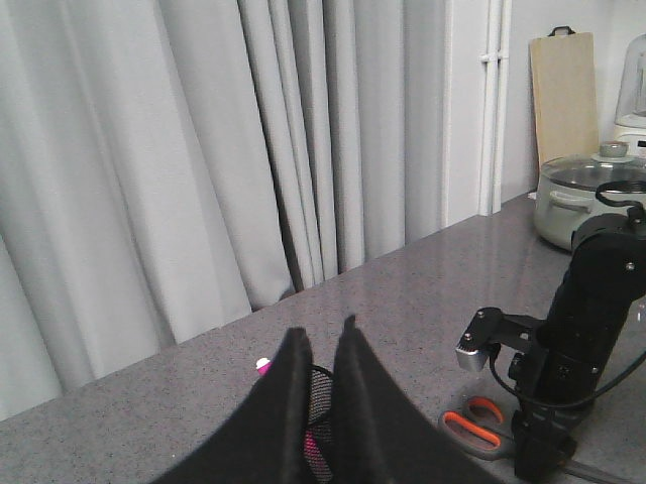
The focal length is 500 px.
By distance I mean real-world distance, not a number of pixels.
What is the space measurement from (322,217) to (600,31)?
3.028ft

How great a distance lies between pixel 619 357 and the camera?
2.123 ft

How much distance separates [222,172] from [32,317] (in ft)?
1.027

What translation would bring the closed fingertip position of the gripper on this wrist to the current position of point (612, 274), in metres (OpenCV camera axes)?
(0.216, 0.007, 0.259)

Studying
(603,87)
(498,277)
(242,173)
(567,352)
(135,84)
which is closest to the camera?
(567,352)

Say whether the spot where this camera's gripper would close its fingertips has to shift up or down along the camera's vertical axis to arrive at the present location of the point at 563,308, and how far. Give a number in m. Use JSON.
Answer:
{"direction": "down", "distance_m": 0.038}

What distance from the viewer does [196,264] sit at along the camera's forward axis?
716mm

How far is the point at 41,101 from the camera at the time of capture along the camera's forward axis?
561mm

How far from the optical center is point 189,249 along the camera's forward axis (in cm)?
70.5

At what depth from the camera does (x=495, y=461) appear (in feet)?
1.666

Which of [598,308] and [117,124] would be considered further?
[117,124]

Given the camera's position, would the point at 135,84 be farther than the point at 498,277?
No

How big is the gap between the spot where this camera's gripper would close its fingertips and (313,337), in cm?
62.7

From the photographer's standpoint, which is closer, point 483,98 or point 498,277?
point 498,277

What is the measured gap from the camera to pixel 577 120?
48.96 inches

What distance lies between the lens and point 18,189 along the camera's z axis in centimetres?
57.8

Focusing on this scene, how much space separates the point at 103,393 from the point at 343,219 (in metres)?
0.482

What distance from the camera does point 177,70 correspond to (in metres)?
0.646

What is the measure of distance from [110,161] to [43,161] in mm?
91

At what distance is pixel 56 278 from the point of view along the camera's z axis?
2.038 ft

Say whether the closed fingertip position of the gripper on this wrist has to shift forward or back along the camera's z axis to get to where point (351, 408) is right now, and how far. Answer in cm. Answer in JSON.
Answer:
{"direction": "back", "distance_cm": 3.2}

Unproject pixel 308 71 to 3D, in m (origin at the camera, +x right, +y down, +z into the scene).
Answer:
(-0.024, -0.240, 0.792)

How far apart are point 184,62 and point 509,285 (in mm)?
616

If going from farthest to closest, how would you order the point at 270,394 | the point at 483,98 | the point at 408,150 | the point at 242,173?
the point at 483,98, the point at 408,150, the point at 242,173, the point at 270,394

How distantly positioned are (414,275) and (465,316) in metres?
0.150

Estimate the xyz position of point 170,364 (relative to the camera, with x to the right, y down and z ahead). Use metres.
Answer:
(-0.211, 0.196, 0.687)

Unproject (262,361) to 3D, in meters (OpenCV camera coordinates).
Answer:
(-0.083, 0.191, 0.680)
